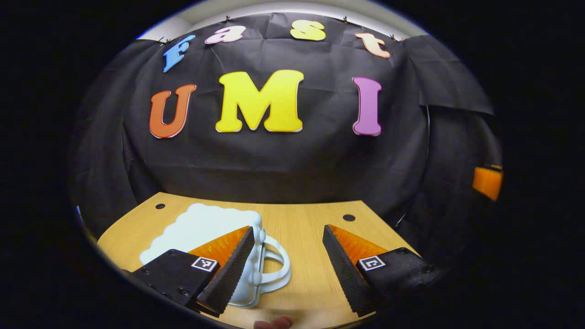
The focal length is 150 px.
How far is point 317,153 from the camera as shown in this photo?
54.0 centimetres

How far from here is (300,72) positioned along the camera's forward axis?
45.7cm

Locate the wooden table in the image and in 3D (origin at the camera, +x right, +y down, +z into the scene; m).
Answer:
(301, 219), at (0.037, 0.223, 0.500)

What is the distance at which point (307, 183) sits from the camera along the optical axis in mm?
572

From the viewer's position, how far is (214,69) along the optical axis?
1.387 feet

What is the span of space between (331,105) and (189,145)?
605 millimetres

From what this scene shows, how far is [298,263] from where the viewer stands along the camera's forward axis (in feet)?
0.949

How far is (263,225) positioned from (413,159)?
776 mm

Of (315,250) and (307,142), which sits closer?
(315,250)

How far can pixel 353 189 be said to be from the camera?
0.592m

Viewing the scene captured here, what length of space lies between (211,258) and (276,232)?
1.288ft

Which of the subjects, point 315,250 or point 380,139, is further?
point 380,139

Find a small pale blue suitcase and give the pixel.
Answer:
[201,228]

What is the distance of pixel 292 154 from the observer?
21.00 inches

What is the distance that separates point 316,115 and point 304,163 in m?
0.212

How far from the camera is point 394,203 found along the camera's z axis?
617mm

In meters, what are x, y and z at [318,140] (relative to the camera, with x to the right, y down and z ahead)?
(0.101, -0.109, 0.528)

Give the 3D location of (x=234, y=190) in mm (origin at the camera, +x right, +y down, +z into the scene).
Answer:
(-238, 116, 559)

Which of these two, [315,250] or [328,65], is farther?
[328,65]
